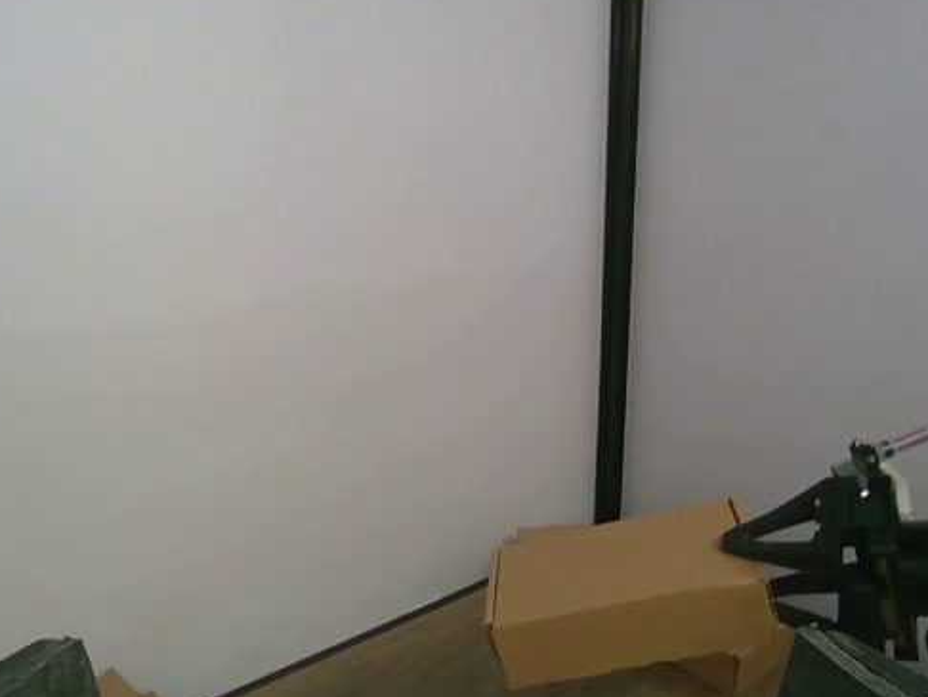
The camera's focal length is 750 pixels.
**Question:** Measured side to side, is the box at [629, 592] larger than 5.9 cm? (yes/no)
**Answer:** yes

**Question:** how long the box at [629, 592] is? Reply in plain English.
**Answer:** The maximum extent of the box at [629, 592] is roughly 17.7 cm.

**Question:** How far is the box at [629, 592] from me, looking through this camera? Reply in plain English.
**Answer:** Looking through the camera, the box at [629, 592] is about 48.3 cm away.

